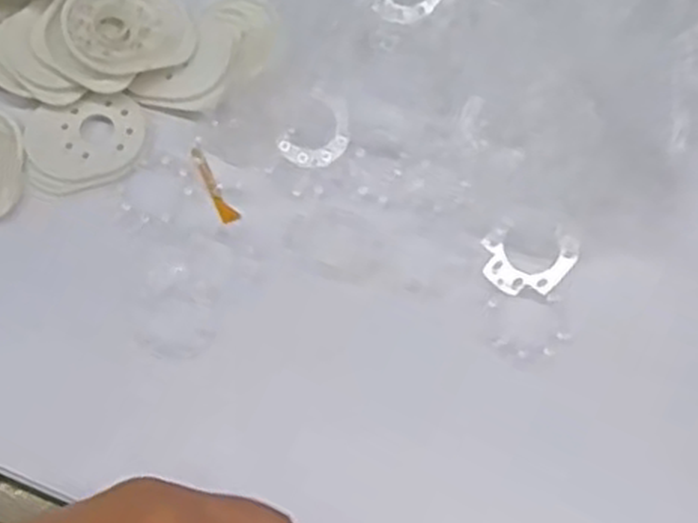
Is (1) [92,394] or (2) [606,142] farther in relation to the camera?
(2) [606,142]

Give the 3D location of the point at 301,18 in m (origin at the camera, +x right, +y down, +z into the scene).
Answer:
(-0.023, -0.111, 0.391)

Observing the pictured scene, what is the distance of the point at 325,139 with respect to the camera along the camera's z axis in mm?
377

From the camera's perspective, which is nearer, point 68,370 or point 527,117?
point 68,370

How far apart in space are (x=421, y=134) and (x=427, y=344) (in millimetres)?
92

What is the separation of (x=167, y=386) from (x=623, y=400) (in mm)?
178

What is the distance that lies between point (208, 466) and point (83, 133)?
6.11 inches

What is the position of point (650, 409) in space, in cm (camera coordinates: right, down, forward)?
(11.1, 5.7, 37.0)

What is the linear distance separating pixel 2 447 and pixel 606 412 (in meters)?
0.24

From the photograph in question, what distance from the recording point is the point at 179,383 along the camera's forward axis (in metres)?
0.34

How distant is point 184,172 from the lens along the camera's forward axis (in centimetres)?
36.8

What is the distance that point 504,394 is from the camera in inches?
14.52

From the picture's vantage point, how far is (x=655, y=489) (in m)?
0.36

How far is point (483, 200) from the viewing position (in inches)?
15.12

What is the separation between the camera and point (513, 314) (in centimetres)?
37.4

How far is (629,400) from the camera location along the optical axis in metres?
0.37

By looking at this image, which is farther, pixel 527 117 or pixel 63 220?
pixel 527 117

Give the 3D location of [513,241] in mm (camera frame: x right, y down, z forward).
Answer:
(64, -9, 379)

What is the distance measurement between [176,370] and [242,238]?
64 millimetres

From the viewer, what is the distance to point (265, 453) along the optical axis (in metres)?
0.34

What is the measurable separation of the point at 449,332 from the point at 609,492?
0.08m
